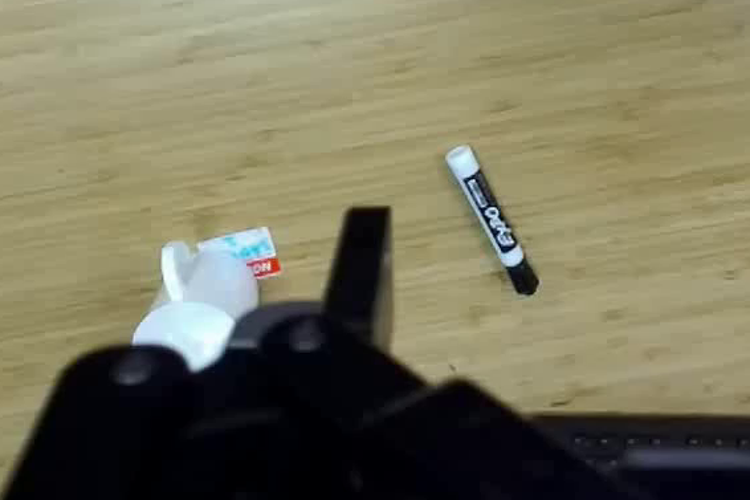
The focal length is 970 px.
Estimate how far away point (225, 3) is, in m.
0.62
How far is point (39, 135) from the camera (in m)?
0.64
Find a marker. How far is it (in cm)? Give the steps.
Pixel: (464, 165)
Endpoints: (455, 149), (531, 294)
Size in pixels = √((531 − 455)² + (294 − 149)²) = 164 px
Physical size ≈ 11.8 cm
Distance from the camera = focal length × physical size ÷ size in pixels = 970 × 11.8 ÷ 164 = 69.8 cm
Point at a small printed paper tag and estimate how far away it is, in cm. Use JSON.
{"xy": [247, 244], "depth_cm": 67.7}
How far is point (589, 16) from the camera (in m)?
0.64
